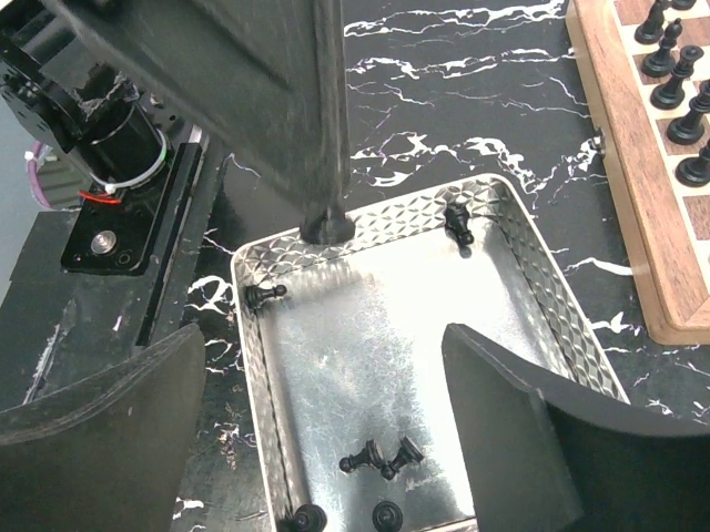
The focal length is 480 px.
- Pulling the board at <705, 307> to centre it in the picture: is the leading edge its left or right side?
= left
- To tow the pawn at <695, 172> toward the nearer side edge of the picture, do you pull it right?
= yes
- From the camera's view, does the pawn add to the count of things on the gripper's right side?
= yes
